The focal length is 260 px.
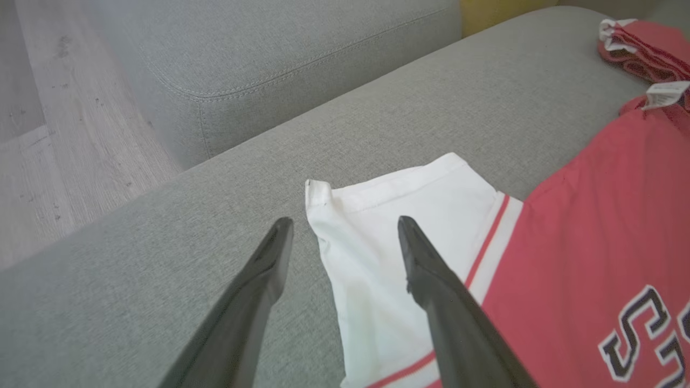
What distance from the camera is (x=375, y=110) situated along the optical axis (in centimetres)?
24.7

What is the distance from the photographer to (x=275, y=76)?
1.053 feet

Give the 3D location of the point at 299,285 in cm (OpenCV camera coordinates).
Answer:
(-2.7, 4.9, 15.9)

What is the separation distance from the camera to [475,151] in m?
0.22

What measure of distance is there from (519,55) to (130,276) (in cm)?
43.7

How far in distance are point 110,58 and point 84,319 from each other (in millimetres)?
1047

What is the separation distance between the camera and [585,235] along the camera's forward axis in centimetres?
17.7

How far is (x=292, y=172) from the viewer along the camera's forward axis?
0.21 m

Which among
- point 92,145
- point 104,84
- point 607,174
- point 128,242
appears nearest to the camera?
point 128,242

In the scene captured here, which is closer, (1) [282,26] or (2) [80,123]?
(1) [282,26]

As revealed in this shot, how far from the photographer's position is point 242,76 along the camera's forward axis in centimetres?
30.8

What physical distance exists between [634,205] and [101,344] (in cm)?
37.5

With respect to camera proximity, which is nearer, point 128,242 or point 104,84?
point 128,242

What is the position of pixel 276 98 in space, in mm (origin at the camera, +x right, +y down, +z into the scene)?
(-85, -135, 329)

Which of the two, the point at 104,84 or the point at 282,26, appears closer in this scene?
the point at 282,26

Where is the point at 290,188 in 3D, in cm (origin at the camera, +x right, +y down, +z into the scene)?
(-4.0, -1.3, 19.7)

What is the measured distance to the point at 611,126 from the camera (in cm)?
22.5

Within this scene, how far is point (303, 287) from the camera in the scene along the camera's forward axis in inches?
6.25

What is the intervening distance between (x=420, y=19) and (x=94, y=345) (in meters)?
0.54

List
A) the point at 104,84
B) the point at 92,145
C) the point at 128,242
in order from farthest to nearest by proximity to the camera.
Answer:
the point at 104,84, the point at 92,145, the point at 128,242

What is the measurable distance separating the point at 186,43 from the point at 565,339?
45.5cm

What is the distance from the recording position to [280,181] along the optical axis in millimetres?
201

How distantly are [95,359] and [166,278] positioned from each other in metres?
0.05
